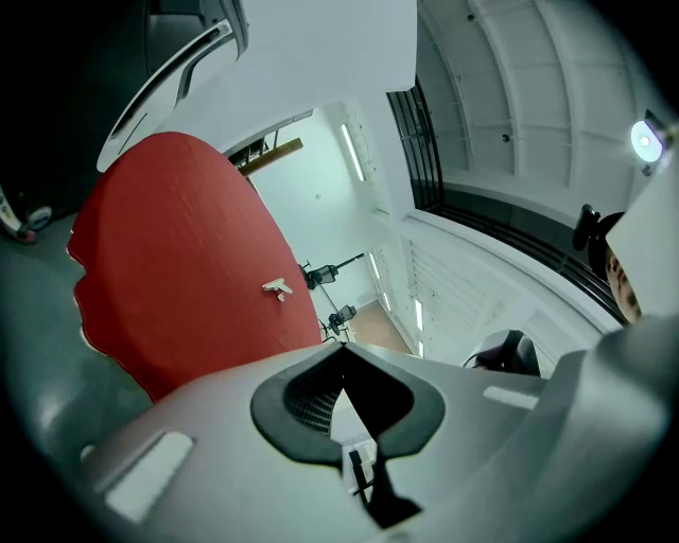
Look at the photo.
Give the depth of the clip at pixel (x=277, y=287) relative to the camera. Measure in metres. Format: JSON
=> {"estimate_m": 0.57}
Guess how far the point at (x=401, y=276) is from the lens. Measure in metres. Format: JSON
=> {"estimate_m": 4.28}
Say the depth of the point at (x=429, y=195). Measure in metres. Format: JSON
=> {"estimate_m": 3.27}
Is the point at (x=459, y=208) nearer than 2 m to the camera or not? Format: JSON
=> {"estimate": false}
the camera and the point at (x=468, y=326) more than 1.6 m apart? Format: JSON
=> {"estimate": true}
